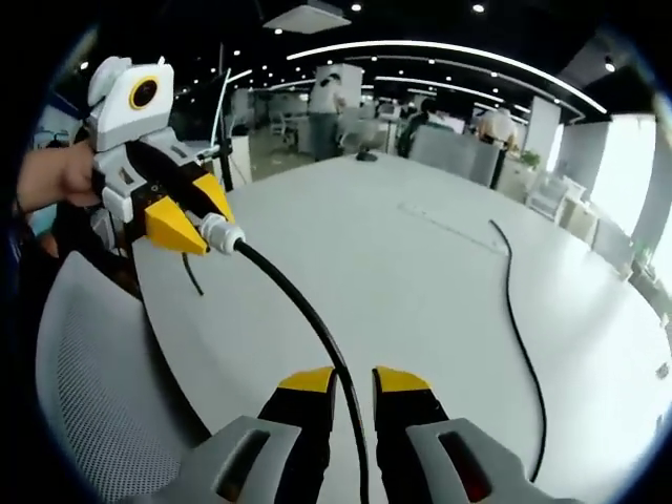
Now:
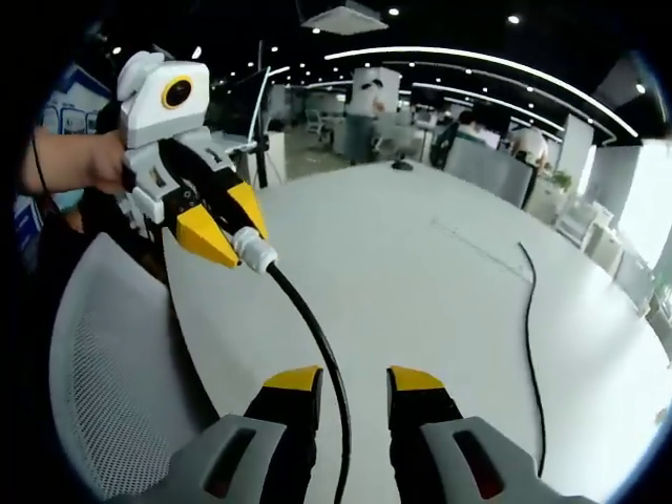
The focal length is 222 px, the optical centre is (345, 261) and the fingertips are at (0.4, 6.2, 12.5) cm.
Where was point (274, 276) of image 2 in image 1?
[245, 252]
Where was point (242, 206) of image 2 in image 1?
[207, 195]
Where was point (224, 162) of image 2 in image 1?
[188, 157]
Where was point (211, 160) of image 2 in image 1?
[176, 156]
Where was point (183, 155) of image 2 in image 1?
[149, 154]
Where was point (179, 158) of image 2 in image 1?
[145, 156]
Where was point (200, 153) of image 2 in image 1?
[165, 151]
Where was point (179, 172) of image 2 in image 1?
[146, 169]
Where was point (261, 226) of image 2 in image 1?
[228, 212]
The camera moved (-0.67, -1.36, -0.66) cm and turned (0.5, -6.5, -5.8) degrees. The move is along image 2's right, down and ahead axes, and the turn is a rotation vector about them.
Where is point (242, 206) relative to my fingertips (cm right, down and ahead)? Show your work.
In image 1: (207, 195)
Lens distortion: too large to triangulate
Depth ≈ 14.4 cm
Right of the camera ≈ -7.5 cm
Down from the camera ≈ -3.9 cm
Offset = (right, down, depth) - fingertips = (-7.5, -3.9, 14.4) - (0.4, 6.2, 12.5) = (-7.9, -10.1, 1.9) cm
Between the fingers? no
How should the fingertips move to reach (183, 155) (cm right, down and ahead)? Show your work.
In image 1: (149, 154)
Lens distortion: too large to triangulate
Depth ≈ 13.7 cm
Right of the camera ≈ -14.0 cm
Down from the camera ≈ -9.1 cm
Offset = (right, down, depth) - fingertips = (-14.0, -9.1, 13.7) - (0.4, 6.2, 12.5) = (-14.4, -15.3, 1.2) cm
Between the fingers? no
